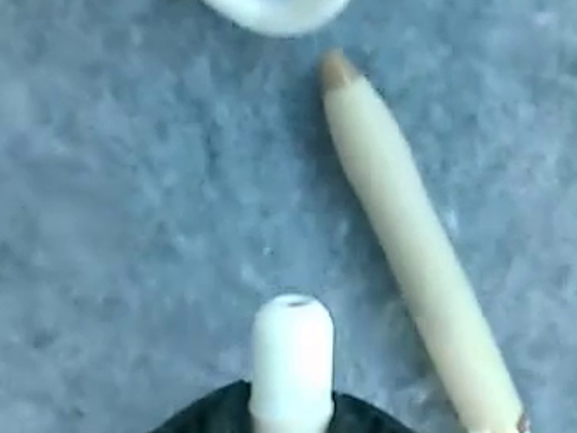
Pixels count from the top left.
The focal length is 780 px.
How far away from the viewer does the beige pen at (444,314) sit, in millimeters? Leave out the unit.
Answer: 130
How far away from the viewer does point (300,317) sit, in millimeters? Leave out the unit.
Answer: 116
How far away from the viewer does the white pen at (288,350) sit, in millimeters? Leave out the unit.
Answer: 116
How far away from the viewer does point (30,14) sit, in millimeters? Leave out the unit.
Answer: 129
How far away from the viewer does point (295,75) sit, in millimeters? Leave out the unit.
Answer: 128
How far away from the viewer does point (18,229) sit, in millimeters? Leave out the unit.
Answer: 135
